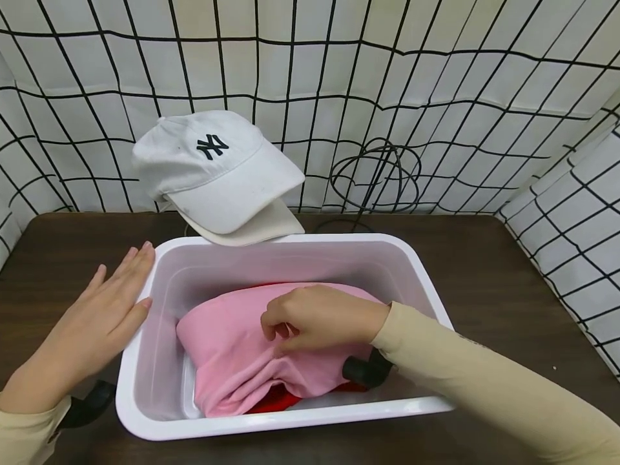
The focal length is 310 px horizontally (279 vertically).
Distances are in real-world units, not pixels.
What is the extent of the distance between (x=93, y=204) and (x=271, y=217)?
401 mm

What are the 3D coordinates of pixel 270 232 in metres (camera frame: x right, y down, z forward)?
(-0.050, -0.001, 0.401)

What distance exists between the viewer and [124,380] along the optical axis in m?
0.265

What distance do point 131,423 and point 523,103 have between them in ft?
2.301

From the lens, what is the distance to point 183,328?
1.335 ft

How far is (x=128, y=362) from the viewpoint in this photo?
0.899 ft

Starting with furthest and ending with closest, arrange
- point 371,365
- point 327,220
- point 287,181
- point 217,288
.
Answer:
point 327,220
point 217,288
point 287,181
point 371,365

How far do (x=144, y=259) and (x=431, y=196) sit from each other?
62.2 centimetres

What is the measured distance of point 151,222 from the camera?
60.2cm

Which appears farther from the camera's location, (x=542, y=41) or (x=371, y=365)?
(x=542, y=41)

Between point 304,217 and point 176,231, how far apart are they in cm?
26.6

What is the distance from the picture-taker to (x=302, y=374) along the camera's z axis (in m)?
0.354

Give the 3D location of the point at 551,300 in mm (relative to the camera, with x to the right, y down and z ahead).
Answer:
(453, 141, 632)

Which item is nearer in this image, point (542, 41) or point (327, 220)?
point (542, 41)

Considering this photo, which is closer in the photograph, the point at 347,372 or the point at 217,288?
the point at 347,372

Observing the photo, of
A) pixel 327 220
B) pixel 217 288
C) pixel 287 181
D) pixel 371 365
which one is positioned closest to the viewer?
pixel 371 365

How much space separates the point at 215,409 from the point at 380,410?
0.584ft

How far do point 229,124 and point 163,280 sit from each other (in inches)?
9.40

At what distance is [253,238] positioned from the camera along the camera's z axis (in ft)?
1.256

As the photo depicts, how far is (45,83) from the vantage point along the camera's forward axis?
402mm

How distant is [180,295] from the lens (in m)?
0.425

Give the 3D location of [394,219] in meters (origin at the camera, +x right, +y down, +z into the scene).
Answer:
(0.190, -0.033, 0.726)

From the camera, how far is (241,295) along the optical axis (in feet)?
1.462
